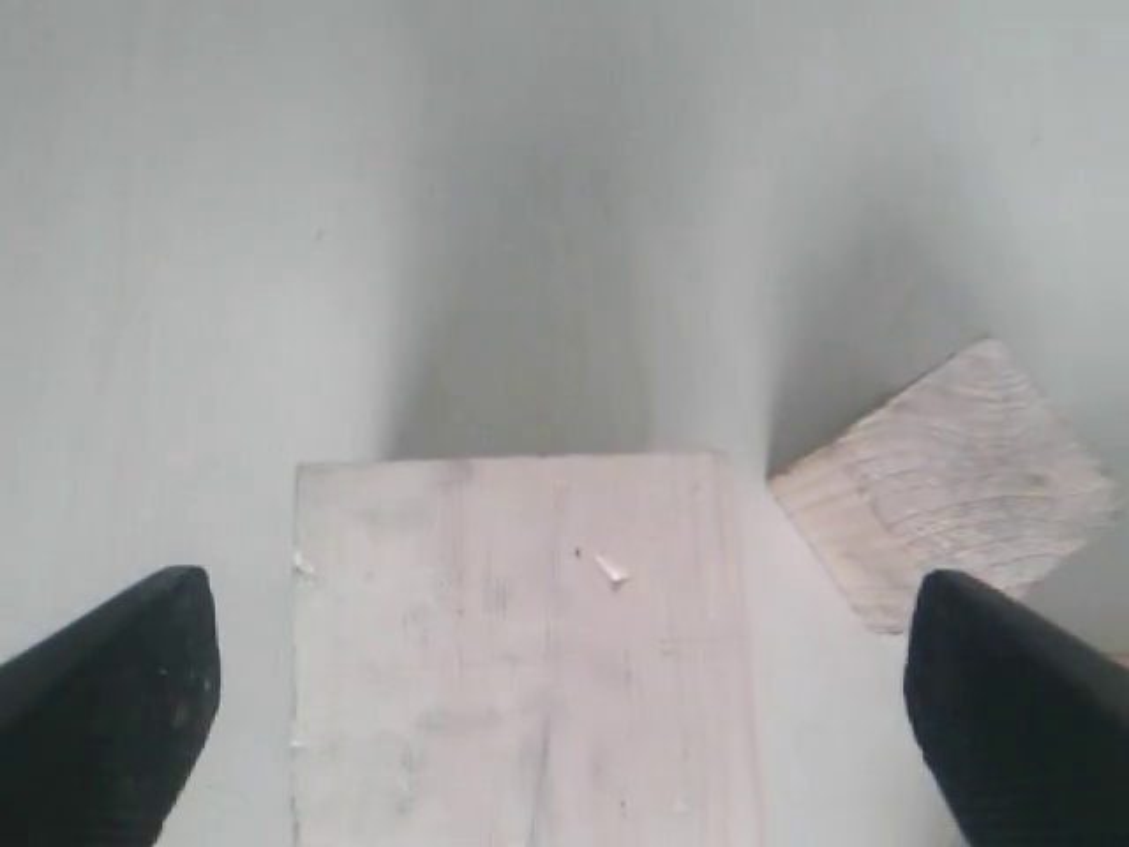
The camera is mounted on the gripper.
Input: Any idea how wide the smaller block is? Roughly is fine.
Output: 67 millimeters
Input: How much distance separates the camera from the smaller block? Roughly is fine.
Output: 192 millimeters
